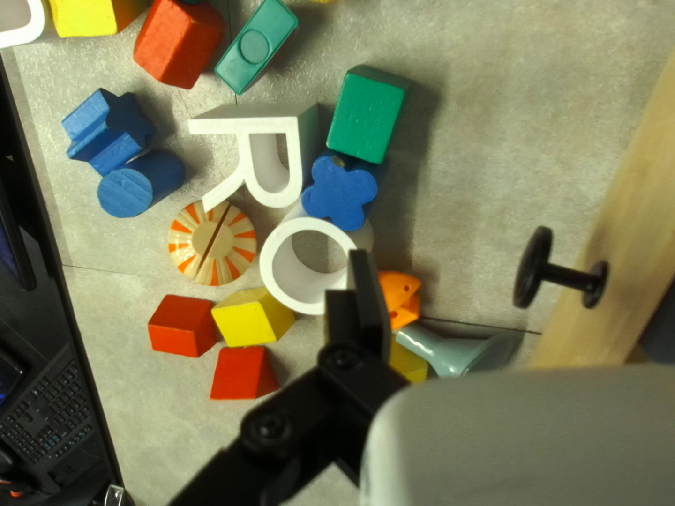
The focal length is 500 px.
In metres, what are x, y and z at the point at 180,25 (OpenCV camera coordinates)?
(-0.080, -0.116, 0.252)

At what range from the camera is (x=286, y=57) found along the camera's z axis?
0.284 meters

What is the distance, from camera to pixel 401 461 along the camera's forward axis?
0.071 metres

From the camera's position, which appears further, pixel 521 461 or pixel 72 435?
pixel 72 435

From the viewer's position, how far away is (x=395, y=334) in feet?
1.109

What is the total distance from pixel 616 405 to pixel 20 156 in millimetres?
405

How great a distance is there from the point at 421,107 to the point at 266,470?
23.1 centimetres

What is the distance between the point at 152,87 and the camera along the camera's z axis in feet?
1.021

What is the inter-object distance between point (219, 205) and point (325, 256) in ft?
0.254

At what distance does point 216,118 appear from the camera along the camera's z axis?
0.875ft

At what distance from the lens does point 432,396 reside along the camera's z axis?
0.079 meters

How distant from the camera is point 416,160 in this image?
11.56 inches

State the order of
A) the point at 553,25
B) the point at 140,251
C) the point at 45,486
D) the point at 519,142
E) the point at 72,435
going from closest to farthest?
1. the point at 553,25
2. the point at 519,142
3. the point at 140,251
4. the point at 72,435
5. the point at 45,486

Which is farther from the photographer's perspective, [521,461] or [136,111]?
[136,111]

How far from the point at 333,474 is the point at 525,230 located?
0.271 meters

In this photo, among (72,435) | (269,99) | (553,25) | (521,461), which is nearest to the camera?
(521,461)

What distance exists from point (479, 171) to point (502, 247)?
49mm

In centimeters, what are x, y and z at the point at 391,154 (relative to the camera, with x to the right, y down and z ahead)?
(3.1, -5.7, 29.5)

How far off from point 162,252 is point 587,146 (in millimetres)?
284

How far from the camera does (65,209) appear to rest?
14.65 inches

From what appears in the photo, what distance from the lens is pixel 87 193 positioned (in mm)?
360

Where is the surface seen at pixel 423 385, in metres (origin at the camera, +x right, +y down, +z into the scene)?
(0.014, 0.022, 0.083)

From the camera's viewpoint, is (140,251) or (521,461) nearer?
(521,461)
